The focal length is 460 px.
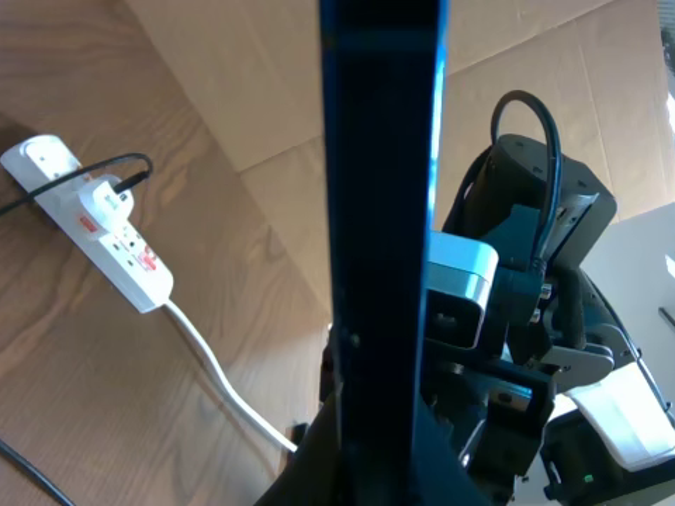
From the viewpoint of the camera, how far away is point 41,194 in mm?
461

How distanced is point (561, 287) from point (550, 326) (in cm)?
2.5

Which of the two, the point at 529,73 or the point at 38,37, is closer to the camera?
the point at 38,37

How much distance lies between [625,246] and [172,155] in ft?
12.04

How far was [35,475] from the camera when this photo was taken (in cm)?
36.7

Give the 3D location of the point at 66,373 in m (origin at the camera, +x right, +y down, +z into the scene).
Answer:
(-0.239, 0.107, 0.426)

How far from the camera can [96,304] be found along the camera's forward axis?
1.590 feet

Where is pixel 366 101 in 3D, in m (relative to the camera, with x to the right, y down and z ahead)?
(0.003, -0.015, 0.046)

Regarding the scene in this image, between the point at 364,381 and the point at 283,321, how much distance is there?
2.654ft

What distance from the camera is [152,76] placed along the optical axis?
2.517 ft

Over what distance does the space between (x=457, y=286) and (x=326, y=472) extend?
0.308 ft

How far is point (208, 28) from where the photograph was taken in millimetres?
786

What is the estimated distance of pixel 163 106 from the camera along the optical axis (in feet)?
2.50

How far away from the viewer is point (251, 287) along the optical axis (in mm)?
794

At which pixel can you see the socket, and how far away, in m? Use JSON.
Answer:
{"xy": [103, 224], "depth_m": 0.463}

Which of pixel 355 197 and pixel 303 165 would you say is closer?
pixel 355 197

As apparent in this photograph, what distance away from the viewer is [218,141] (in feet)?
2.92

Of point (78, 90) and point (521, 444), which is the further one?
point (78, 90)
